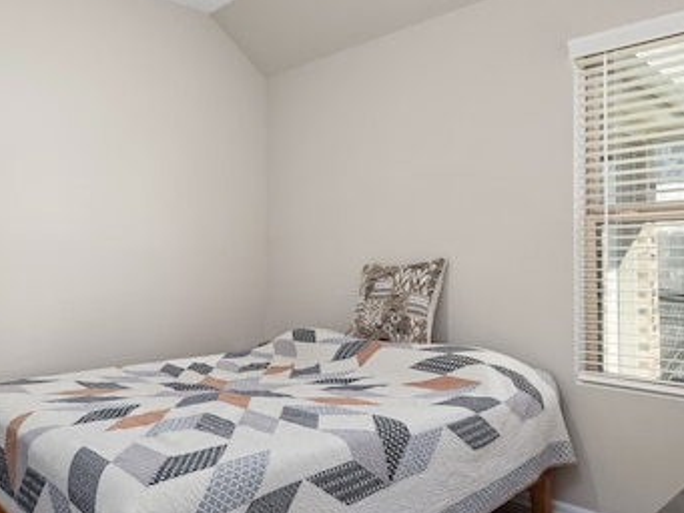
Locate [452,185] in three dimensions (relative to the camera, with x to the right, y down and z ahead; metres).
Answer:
(0.54, -0.36, 3.17)

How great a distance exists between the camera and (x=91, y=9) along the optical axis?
3158 mm

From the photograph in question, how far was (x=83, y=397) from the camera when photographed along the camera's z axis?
206cm

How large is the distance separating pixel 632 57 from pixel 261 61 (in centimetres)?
224

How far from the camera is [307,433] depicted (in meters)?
1.75

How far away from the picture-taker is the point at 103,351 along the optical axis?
318cm

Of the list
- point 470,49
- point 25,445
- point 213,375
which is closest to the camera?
point 25,445

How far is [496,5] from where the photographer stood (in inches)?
119

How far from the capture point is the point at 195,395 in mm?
2192

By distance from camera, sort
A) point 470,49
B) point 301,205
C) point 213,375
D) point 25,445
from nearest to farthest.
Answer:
1. point 25,445
2. point 213,375
3. point 470,49
4. point 301,205

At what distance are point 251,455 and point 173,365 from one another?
1333 millimetres

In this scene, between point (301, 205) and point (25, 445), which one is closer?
point (25, 445)

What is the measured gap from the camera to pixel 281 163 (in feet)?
13.3

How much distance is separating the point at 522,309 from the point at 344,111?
159 centimetres

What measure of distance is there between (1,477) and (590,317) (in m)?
2.44

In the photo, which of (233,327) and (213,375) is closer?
(213,375)

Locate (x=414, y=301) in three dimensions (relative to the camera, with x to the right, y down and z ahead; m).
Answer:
(0.34, 0.23, 3.08)

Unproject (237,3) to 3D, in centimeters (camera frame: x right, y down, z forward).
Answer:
(-66, -156, 361)

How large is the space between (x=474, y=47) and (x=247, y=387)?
6.61 ft

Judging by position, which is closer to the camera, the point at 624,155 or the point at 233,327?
the point at 624,155

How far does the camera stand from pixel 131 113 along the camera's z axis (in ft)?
11.0

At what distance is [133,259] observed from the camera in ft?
11.0

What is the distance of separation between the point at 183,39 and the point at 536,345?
268cm
